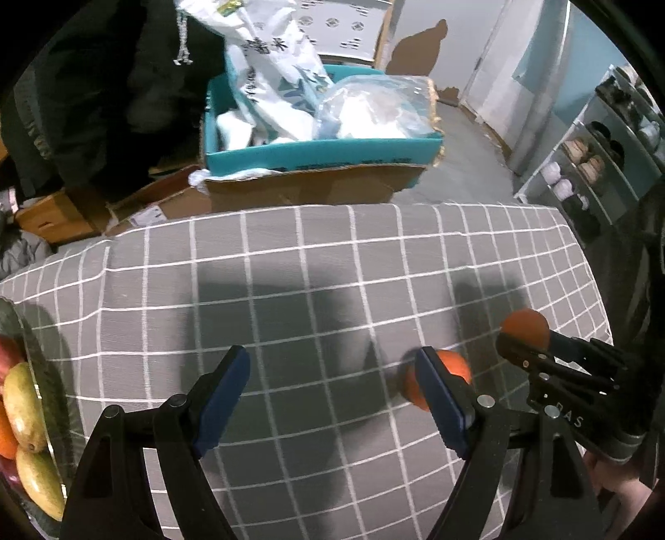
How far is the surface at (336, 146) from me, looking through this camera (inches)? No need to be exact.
~11 inches

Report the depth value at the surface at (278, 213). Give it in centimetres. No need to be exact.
~18 centimetres

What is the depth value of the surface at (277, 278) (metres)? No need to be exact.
~0.18 metres

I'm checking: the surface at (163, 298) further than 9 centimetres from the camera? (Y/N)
Y

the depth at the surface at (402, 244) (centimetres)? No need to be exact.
~20 centimetres

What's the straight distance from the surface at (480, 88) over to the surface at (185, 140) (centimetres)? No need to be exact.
~166 centimetres

